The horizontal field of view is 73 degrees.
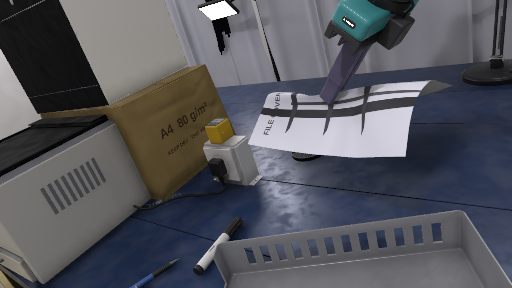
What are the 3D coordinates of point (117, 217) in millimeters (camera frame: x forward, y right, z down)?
(786, -313, 166)

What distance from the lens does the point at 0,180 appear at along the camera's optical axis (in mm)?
613

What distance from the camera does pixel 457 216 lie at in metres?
0.453

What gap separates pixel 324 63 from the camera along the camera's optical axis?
144.1cm

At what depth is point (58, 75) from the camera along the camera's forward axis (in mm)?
827

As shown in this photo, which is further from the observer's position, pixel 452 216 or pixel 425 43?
pixel 425 43

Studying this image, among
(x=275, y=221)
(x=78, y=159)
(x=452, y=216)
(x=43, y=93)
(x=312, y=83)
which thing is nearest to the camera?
(x=452, y=216)

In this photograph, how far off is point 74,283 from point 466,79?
1.064m

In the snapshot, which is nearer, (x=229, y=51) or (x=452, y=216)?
(x=452, y=216)

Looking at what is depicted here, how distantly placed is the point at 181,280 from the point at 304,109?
1.156 ft

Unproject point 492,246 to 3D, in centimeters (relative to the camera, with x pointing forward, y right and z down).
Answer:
(46.5, 31.7, 13.7)

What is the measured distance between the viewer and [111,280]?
0.626m

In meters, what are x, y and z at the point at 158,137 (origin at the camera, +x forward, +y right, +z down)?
(0.817, -0.229, -0.015)

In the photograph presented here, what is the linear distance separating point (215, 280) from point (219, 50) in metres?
1.370

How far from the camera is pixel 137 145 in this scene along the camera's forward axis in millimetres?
781

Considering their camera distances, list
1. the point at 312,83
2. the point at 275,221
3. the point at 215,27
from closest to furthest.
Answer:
the point at 275,221 < the point at 312,83 < the point at 215,27

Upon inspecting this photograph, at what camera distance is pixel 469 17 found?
108.0 cm

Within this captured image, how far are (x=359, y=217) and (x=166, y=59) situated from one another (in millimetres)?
636

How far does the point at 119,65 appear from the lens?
2.647 ft

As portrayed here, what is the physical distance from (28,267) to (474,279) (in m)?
0.740

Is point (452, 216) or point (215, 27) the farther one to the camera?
point (215, 27)

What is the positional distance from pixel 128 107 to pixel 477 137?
2.407ft

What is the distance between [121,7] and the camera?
0.812 m
